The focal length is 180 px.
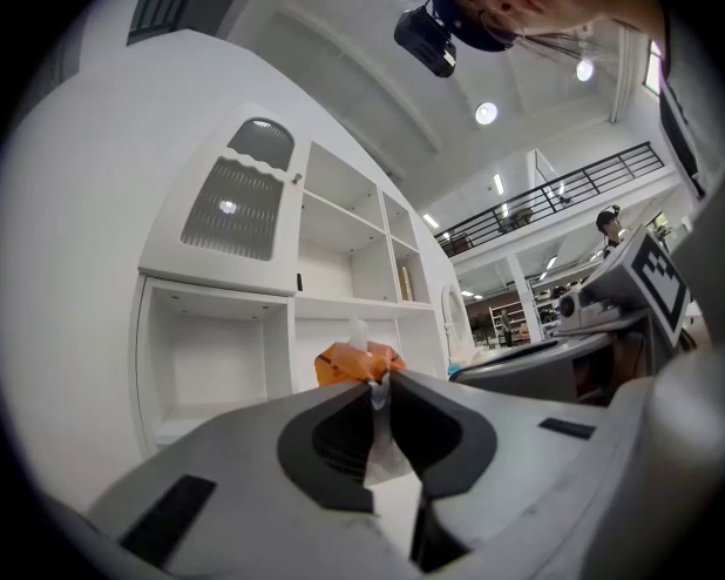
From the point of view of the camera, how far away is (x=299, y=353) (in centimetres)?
51.8

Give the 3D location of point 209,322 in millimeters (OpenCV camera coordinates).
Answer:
(-387, 79, 368)

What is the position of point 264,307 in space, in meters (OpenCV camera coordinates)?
(-0.203, 0.035, 0.342)

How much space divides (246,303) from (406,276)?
66.6 centimetres

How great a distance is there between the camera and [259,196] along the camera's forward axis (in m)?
0.34

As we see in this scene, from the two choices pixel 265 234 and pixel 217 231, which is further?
pixel 265 234

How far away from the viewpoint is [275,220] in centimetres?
34.6

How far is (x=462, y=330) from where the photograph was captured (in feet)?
5.35

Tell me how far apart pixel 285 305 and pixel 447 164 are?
3.18 meters

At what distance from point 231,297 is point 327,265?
0.43 m

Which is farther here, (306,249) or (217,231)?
(306,249)

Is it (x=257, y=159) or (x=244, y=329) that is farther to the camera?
(x=244, y=329)

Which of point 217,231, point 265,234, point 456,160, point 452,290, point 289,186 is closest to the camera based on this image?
point 217,231

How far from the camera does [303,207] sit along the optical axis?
1.621 ft

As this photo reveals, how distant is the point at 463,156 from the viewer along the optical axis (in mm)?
2128

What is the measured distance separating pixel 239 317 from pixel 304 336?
0.21 meters

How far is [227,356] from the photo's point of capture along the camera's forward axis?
0.37 metres

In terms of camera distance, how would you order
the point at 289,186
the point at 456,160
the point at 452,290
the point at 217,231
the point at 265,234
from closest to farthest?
1. the point at 217,231
2. the point at 265,234
3. the point at 289,186
4. the point at 452,290
5. the point at 456,160

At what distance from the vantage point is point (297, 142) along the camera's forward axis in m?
0.44

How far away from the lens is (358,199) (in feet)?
2.44

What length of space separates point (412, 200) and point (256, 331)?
3105mm

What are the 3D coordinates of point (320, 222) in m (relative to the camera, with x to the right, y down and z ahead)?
(-0.139, -0.224, 0.563)

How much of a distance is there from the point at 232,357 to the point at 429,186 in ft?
10.65
